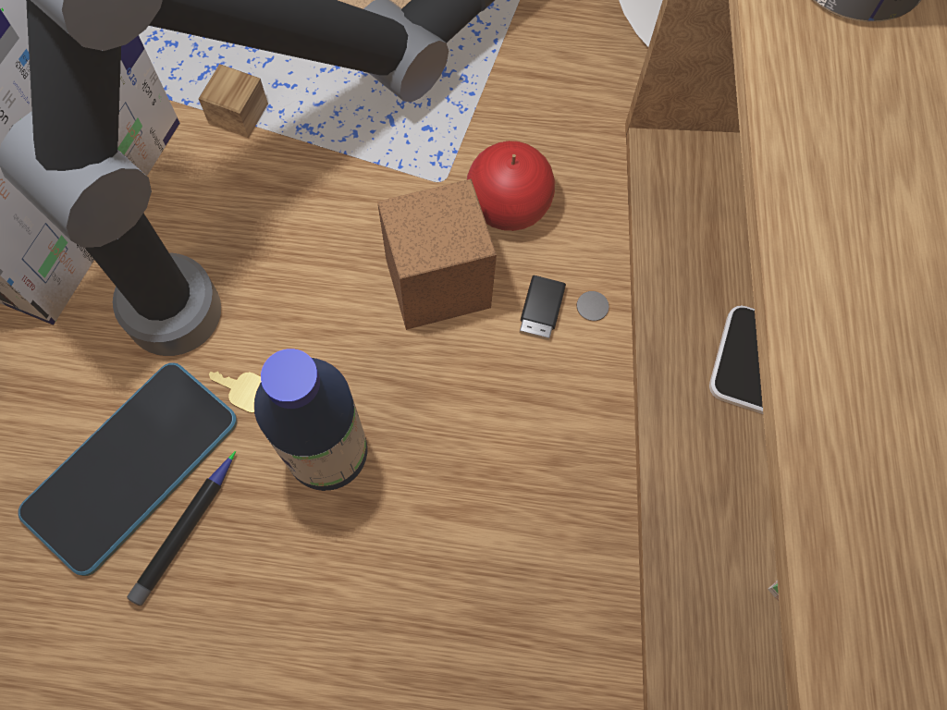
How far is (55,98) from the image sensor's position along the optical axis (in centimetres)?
43.1

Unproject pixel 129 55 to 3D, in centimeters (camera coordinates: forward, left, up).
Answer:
(62.7, 23.9, 20.8)

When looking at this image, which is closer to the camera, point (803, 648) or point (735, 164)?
point (803, 648)

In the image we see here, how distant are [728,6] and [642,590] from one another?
1.272 feet

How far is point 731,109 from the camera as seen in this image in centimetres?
69.3

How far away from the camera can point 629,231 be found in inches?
27.54

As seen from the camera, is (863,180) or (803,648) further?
(863,180)

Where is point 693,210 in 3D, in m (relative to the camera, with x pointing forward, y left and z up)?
(0.695, -0.169, 0.111)

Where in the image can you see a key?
(239, 389)

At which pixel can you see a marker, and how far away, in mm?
[178,534], 599 mm

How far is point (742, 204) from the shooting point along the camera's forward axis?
69.7 cm

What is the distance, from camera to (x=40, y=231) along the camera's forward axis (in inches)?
23.85

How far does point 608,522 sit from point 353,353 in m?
0.218

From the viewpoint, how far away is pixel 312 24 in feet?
1.777

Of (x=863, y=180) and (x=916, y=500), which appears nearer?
(x=916, y=500)

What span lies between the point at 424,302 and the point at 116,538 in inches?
10.21

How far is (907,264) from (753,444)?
0.874 feet

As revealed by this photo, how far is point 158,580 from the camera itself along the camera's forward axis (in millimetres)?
594

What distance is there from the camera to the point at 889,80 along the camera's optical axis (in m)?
0.417
